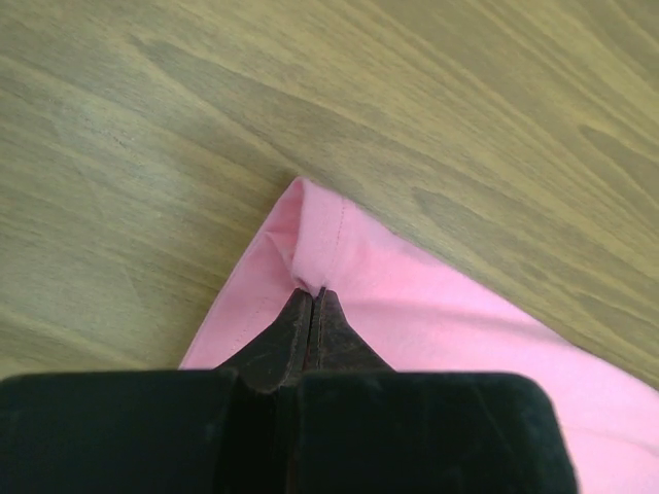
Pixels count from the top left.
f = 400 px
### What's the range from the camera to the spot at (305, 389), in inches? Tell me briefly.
Looks like 1.4 inches.

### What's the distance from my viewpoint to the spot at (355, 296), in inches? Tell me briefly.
It's 7.0 inches away.

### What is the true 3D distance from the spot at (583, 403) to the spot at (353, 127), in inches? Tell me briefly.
~7.8 inches

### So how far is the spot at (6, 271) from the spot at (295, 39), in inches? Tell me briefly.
Roughly 5.4 inches in a straight line.

